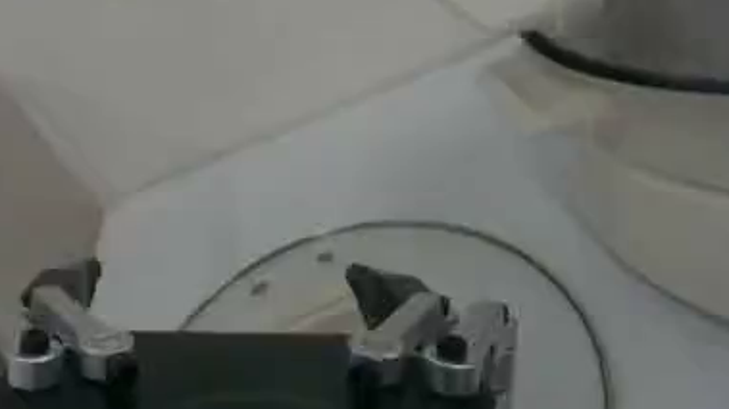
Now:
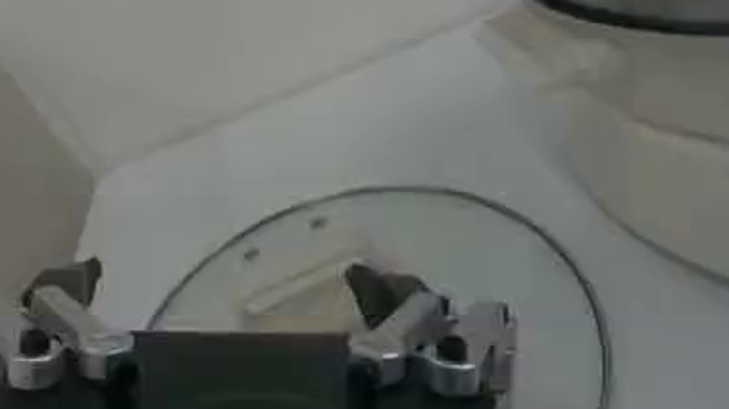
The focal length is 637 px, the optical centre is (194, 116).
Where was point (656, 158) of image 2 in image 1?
[654, 203]
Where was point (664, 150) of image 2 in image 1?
[661, 196]
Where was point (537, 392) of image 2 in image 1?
out of view
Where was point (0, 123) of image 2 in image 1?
[12, 154]
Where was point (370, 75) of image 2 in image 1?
[375, 108]
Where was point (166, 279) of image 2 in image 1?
[176, 312]
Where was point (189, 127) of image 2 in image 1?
[197, 158]
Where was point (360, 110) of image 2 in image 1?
[366, 143]
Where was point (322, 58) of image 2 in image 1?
[327, 90]
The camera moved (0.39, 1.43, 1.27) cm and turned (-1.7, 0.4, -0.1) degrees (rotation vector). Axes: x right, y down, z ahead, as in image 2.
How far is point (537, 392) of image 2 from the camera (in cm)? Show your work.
Match in image 1: out of view, so can't triangulate
Depth by eye ≈ 30.5 cm
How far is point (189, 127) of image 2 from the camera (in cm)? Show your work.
Match in image 1: (197, 158)
Lens distortion: small
With the camera's turn undone = (197, 158) rotated by (1.7, -0.4, 0.1) degrees = (192, 139)
Disparity in y = 139 - 127 = 12 px
Pixels from centre = 139 - 116 = 23 px
Depth = (focal length * move down - pixels from centre * move ahead) / disparity = (637 * 1.43 - 23 * 1.27) / 12 = (910.91 - 29.21) / 12 = 881.7 / 12 = 73.5 cm
